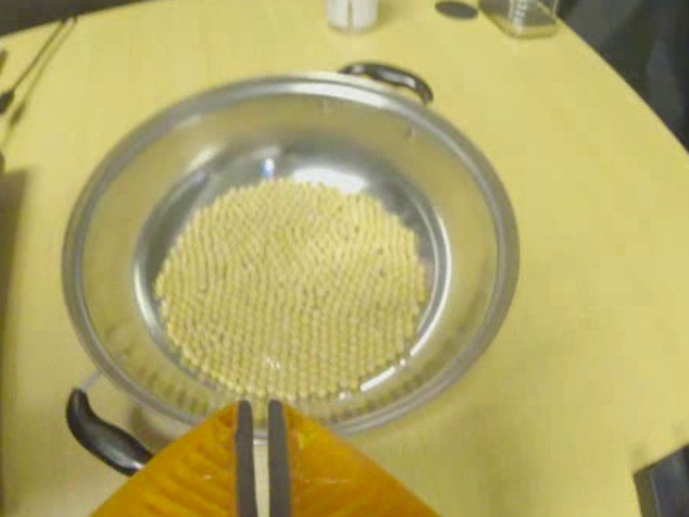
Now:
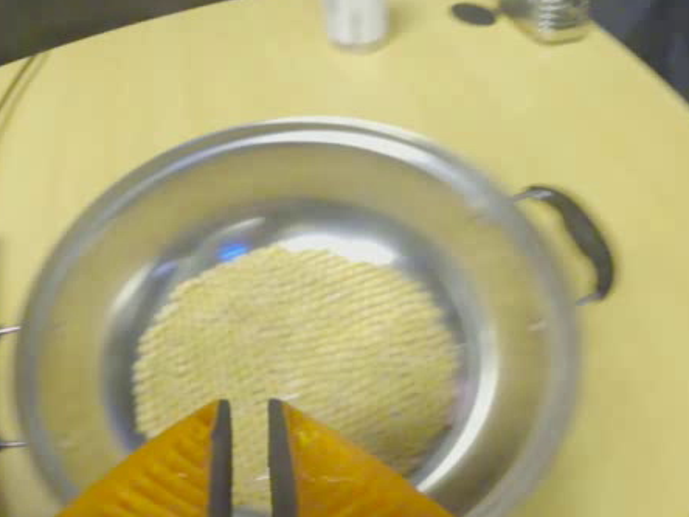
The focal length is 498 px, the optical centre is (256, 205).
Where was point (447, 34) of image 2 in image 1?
[431, 25]
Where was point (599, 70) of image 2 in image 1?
[564, 64]
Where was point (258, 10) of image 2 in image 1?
out of view
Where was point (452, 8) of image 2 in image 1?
[437, 3]
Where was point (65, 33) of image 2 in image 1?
[95, 4]
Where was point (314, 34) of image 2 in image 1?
[315, 18]
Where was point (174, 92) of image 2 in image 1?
[191, 59]
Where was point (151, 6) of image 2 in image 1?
out of view
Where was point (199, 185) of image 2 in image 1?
[213, 123]
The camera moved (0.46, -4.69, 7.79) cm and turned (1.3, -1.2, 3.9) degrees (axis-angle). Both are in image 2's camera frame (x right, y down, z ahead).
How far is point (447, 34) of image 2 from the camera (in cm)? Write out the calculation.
Match in image 1: (431, 25)
Lens distortion: too large to triangulate
Depth ≈ 46.2 cm
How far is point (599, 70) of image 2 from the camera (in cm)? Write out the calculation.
Match in image 1: (564, 64)
Lens distortion: too large to triangulate
Depth ≈ 38.8 cm
